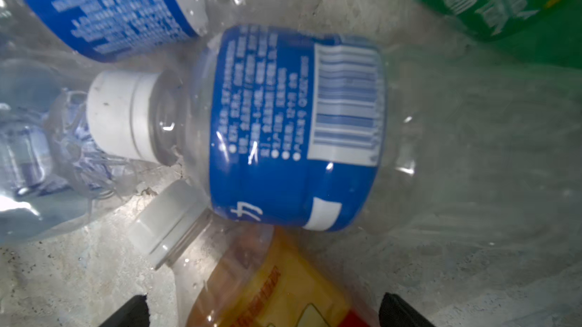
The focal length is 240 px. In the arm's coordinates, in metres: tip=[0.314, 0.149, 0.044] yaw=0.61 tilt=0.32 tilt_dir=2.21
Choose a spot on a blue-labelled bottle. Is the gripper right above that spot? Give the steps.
Blue-labelled bottle: at (16, 177)
Spot straight below the gripper: (260, 309)
Offset right in the image: about -0.074 m
Offset up in the image: about 0.052 m
Image right, in the arm's axes = (cos(yaw), sin(yaw)) = (cos(0.61), sin(0.61)) = (0.820, 0.573)
Image up, in the arm's axes = (-sin(yaw), cos(yaw)) = (-0.573, 0.820)
Move = offset right * image right + offset up * image up = -0.074 * (0.820, 0.573) + 0.052 * (-0.573, 0.820) = (-0.090, 0.000) m
Goal = tip + move = (0.314, 0.149) + (-0.090, 0.000) = (0.224, 0.149) m
Length of the move = sqrt((-0.090)^2 + 0.000^2) = 0.090 m
Lined up (within 0.02 m)? 0.090 >= 0.02, so no
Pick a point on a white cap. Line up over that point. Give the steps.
White cap: at (159, 227)
Spot straight below the gripper: (260, 309)
Offset right in the image: about -0.035 m
Offset up in the image: about 0.033 m
Image right, in the arm's axes = (cos(yaw), sin(yaw)) = (cos(0.61), sin(0.61)) = (0.820, 0.573)
Image up, in the arm's axes = (-sin(yaw), cos(yaw)) = (-0.573, 0.820)
Move = offset right * image right + offset up * image up = -0.035 * (0.820, 0.573) + 0.033 * (-0.573, 0.820) = (-0.048, 0.007) m
Goal = tip + move = (0.314, 0.149) + (-0.048, 0.007) = (0.266, 0.156) m
Length of the move = sqrt((-0.048)^2 + 0.007^2) = 0.049 m
Lined up already (within 0.02 m)? 0.049 >= 0.02, so no
